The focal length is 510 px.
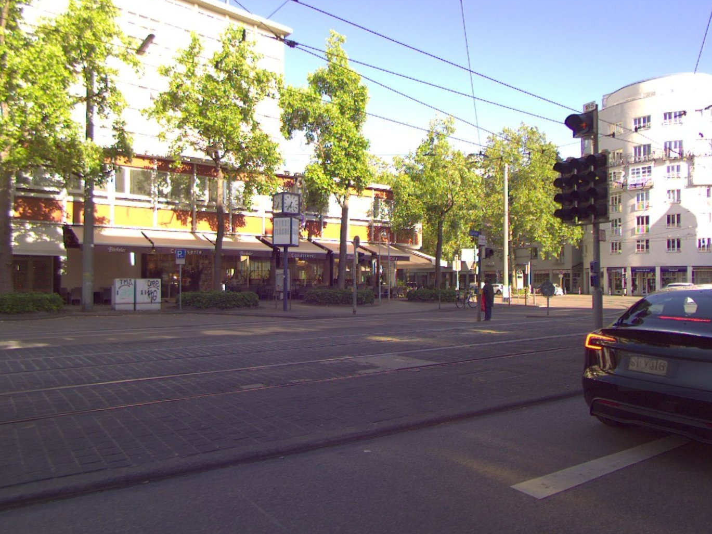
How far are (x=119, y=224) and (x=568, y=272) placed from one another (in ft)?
224

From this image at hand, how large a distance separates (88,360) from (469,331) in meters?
8.91

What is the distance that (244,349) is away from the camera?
972 cm

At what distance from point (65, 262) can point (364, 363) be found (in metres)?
23.8

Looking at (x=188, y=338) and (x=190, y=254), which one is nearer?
(x=188, y=338)

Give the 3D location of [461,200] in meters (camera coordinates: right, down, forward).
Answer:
(6.73, -4.12, 33.52)

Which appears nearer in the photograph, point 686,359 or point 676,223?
point 686,359

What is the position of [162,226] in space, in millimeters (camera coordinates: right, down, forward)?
(-10826, -2140, 27878)

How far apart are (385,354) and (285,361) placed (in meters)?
1.88

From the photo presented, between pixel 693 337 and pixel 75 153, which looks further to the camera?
pixel 75 153

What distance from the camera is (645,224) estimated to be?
64.1 meters

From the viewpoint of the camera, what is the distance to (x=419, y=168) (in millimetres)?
36070

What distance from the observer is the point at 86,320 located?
17.3 m

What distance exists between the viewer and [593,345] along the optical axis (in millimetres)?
4682

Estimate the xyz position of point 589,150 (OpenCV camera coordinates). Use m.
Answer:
(4.10, -1.99, 9.40)

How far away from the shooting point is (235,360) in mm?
8359

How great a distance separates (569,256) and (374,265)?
48805 millimetres

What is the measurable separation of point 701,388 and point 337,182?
26.2 metres

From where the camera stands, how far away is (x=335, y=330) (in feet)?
43.2

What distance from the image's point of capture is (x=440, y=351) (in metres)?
9.70

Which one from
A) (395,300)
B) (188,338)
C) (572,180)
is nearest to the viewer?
(572,180)

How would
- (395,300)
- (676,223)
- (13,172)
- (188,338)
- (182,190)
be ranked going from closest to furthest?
(188,338)
(13,172)
(395,300)
(182,190)
(676,223)

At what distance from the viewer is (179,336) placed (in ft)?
38.5
